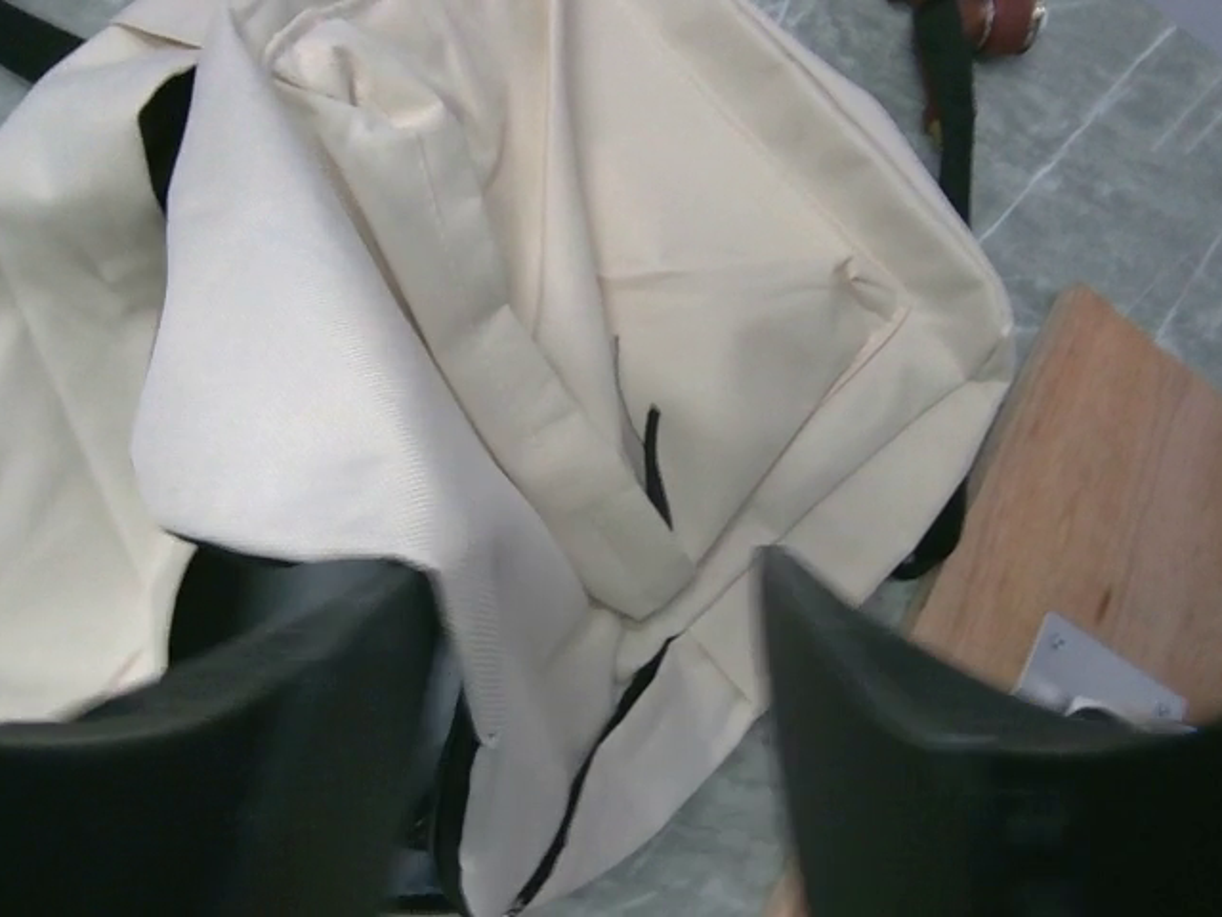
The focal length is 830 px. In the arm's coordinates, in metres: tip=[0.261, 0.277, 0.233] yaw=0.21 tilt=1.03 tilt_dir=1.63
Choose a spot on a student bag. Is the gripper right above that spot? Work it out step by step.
Student bag: at (724, 287)
Going straight down, the gripper lands at: (503, 567)
Gap right in the image ≈ 0.086 m
Gap up in the image ≈ 0.116 m
Image right, in the arm's axes = (cos(yaw), sin(yaw)) = (cos(0.21), sin(0.21)) = (0.978, 0.208)
Image up, in the arm's axes = (-sin(yaw), cos(yaw)) = (-0.208, 0.978)
Move = gap right × image right + gap up × image up = 0.086 × (0.978, 0.208) + 0.116 × (-0.208, 0.978) = (0.060, 0.131) m
New position = tip + move = (0.261, 0.277) + (0.060, 0.131) = (0.321, 0.408) m
Length of the move = √(0.060² + 0.131²) = 0.144 m
Lined up (within 0.02 m)? 0.144 ≥ 0.02, so no
